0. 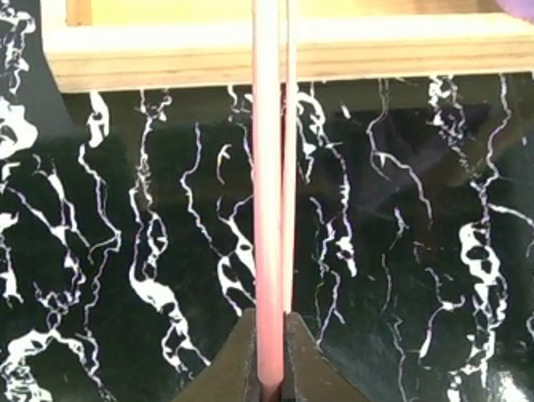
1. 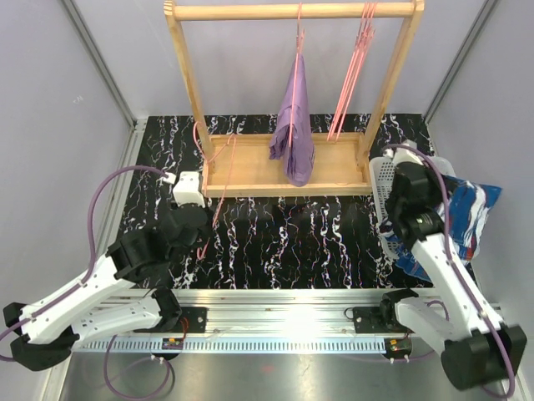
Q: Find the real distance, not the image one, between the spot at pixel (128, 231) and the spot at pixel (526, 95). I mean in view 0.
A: 30.3 cm
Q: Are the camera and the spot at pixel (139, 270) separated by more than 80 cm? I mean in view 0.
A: No
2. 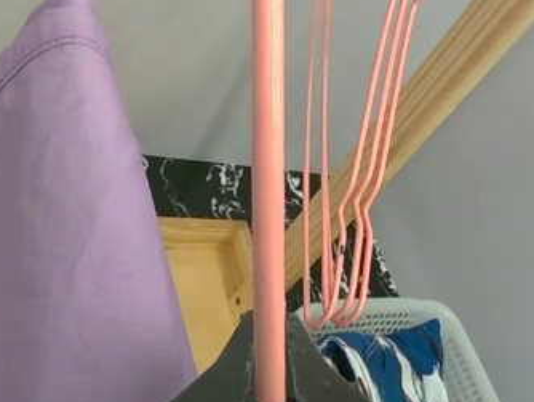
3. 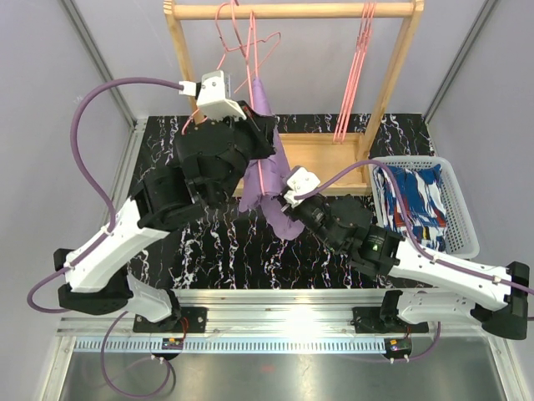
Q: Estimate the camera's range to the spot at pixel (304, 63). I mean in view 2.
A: 83.5 cm
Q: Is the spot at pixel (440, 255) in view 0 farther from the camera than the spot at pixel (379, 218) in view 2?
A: No
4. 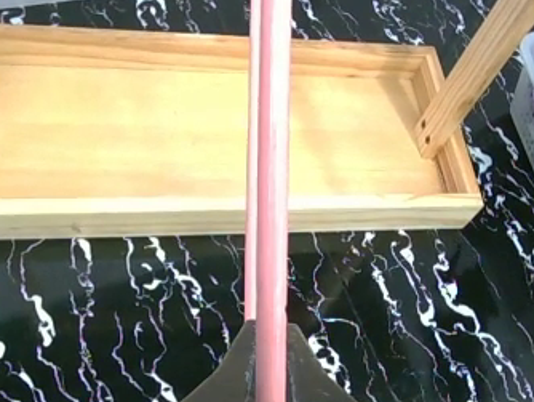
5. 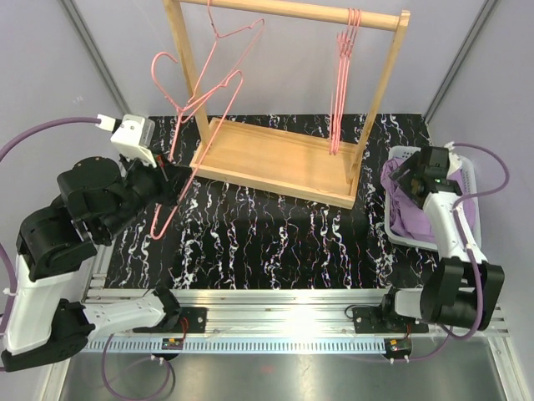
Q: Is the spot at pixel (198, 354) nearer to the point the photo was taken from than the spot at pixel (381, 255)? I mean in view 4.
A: Yes
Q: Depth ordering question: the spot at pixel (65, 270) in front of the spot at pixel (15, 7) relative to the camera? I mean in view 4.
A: Yes
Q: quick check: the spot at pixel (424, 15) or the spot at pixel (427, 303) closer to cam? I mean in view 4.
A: The spot at pixel (427, 303)
